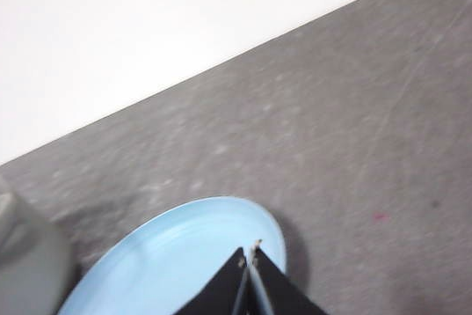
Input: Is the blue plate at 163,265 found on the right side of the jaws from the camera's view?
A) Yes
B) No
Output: B
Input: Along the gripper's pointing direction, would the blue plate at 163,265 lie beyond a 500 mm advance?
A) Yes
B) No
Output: B
